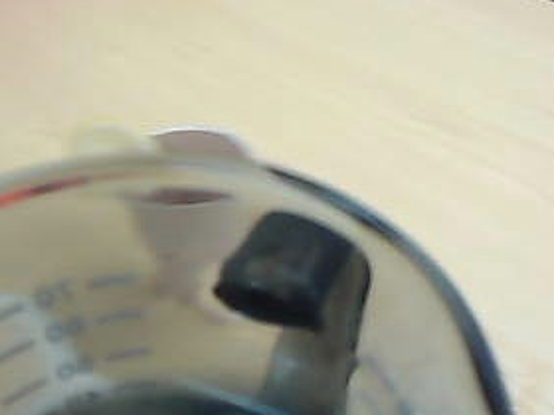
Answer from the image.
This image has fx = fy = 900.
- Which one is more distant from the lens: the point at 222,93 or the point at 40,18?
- the point at 40,18
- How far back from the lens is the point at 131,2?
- roughly 81.1 cm
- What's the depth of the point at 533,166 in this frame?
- roughly 58.7 cm
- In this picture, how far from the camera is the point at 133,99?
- roughly 68.9 cm
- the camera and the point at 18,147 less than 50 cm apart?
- no
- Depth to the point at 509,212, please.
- roughly 55.6 cm
